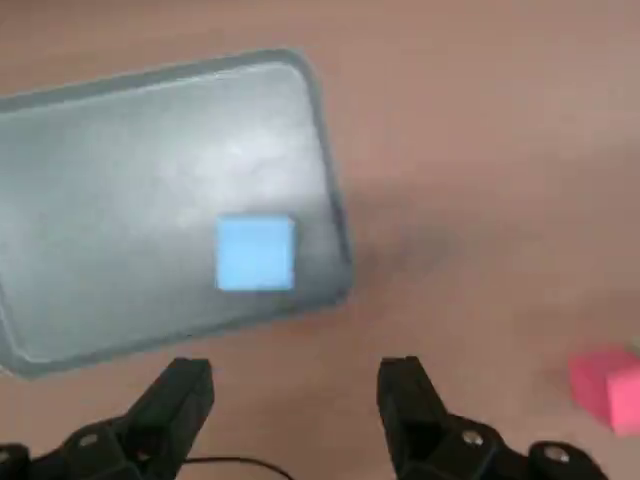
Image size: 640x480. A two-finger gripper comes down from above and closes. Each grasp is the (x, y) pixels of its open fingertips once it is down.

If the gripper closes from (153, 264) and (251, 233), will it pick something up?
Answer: No

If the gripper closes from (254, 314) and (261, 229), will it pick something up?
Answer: No

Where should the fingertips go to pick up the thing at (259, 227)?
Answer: [[209, 249], [305, 248]]

